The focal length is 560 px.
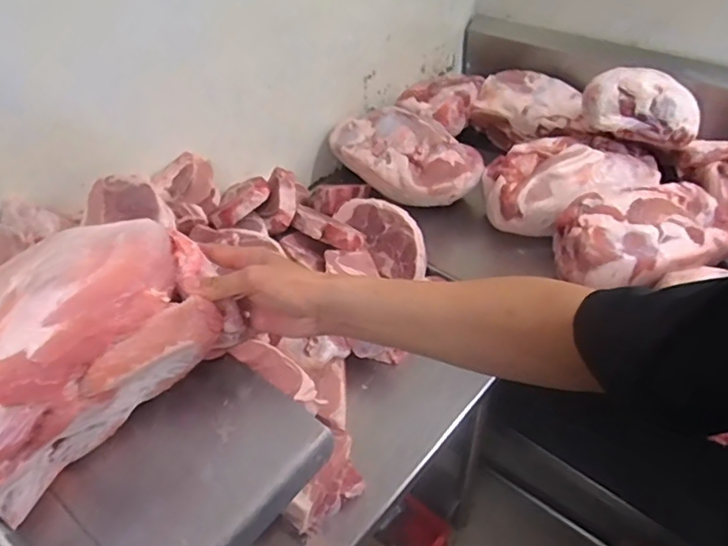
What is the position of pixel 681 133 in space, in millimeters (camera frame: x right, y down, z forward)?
(610, -268, 1077)

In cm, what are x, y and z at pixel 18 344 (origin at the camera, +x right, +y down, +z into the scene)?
(-23.7, 4.9, 37.8)

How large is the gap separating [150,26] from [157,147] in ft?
0.72

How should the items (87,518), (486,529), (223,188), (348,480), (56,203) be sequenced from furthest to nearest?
(486,529) → (223,188) → (56,203) → (348,480) → (87,518)

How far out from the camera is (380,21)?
1.33 metres

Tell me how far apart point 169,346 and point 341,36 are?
98.8cm

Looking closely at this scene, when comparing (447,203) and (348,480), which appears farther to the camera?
(447,203)

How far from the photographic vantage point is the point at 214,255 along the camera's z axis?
1.796 ft

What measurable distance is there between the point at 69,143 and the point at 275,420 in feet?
2.06

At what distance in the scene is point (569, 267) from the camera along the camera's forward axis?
3.290 ft

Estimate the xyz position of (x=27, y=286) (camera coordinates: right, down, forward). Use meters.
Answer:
(-0.253, 0.010, 0.415)

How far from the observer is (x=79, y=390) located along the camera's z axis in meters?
0.39

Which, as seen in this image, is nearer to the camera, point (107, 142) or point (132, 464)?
point (132, 464)

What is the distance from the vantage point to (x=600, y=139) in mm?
1169

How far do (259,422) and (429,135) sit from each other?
0.85 meters

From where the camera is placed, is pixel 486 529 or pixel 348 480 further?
pixel 486 529

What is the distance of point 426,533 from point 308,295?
114.4cm

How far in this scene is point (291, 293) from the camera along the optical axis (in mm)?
494

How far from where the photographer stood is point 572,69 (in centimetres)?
154.7

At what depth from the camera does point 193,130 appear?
1.07 m

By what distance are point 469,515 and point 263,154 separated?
4.051ft

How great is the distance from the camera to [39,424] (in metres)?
0.38

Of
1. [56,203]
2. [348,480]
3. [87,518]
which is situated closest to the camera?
[87,518]
